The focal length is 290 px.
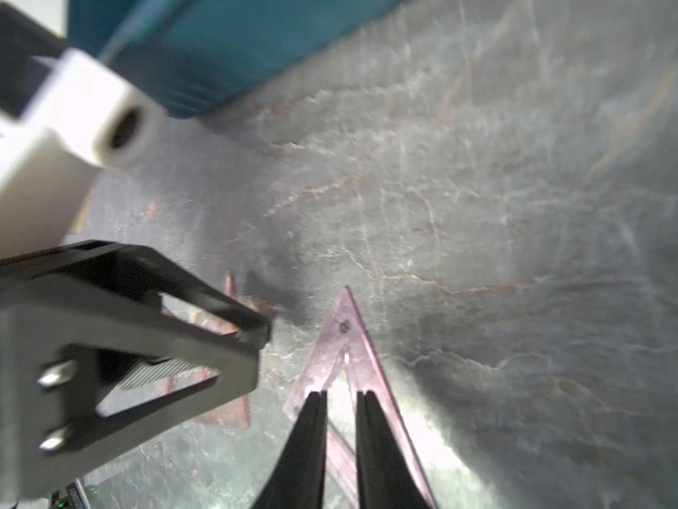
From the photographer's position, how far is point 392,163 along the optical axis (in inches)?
4.52

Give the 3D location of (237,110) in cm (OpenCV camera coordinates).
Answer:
(-6.4, -8.5, 17.8)

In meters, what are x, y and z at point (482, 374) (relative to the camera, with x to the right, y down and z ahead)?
(0.048, 0.037, 0.096)

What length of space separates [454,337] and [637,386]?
4.5 centimetres

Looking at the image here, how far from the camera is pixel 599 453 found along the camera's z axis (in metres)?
0.079

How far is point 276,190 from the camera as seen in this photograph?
15.6cm

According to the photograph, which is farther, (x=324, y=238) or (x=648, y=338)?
(x=324, y=238)

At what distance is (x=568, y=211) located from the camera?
8.2 centimetres

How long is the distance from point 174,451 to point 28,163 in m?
0.217

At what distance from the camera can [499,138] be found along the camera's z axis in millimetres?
93

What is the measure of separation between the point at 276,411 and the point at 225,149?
152mm

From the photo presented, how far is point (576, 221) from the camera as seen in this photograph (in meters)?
0.081

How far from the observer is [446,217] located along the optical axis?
0.102m

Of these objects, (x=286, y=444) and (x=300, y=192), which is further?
(x=300, y=192)

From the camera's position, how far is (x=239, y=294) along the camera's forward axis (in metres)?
0.175

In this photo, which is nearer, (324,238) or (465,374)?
(465,374)

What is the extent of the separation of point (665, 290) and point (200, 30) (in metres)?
0.172

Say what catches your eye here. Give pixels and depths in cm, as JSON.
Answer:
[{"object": "purplish triangular ruler", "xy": [347, 348], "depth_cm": 12.7}]
